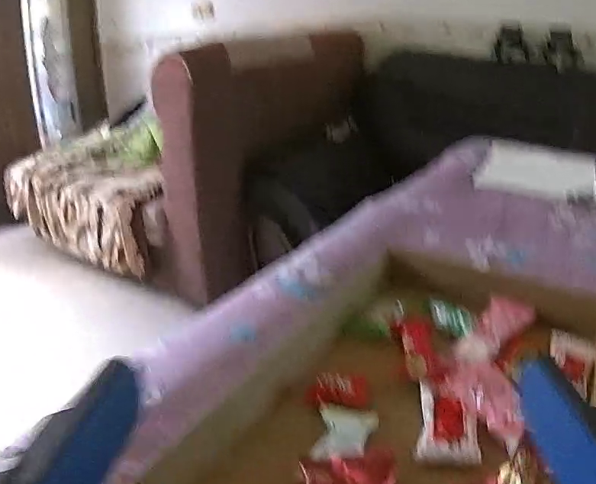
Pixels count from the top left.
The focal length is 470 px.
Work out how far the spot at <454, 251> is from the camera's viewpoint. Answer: 459 millimeters from the camera.
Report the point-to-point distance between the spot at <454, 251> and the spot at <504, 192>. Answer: Somewhere around 199 millimeters.
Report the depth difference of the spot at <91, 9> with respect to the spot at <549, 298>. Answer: 2412 millimeters more distance.
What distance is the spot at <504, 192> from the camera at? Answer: Somewhere near 597 millimeters.
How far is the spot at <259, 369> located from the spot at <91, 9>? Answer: It's about 3287 millimeters.
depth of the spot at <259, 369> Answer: It's roughly 283 millimeters from the lens.
